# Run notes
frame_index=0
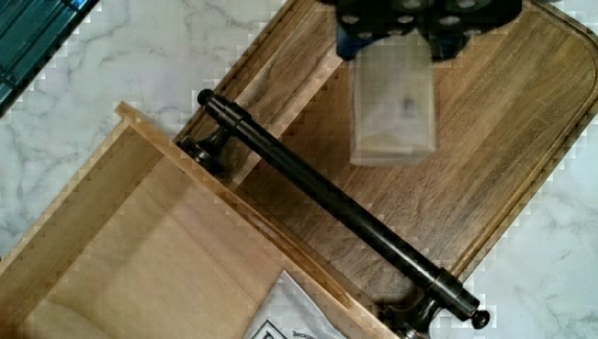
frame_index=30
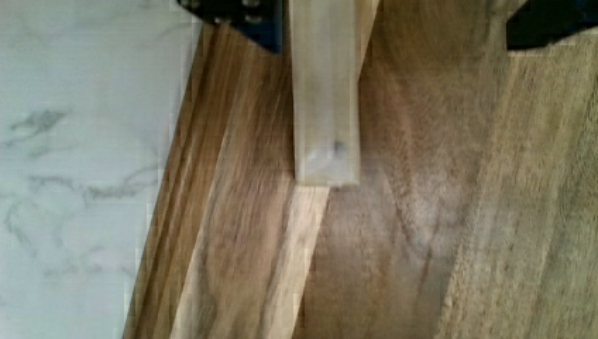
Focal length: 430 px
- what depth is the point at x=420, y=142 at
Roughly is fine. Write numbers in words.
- twenty-three centimetres
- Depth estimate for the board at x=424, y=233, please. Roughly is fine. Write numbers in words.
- twenty-three centimetres
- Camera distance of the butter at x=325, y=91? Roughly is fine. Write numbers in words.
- twenty centimetres
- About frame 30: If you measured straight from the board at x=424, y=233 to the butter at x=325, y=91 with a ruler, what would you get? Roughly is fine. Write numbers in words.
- nine centimetres
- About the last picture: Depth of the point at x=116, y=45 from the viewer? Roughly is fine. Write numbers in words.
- twenty-six centimetres
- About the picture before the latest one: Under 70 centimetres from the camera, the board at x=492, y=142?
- yes
